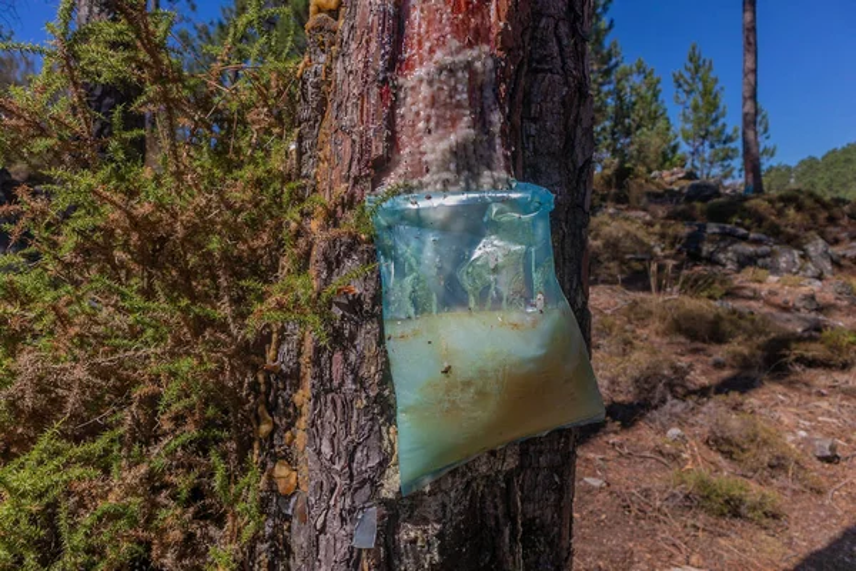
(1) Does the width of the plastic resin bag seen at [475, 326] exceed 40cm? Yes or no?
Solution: no
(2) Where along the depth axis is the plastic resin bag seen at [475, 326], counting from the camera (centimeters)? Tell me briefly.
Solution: Maybe 75.1cm.
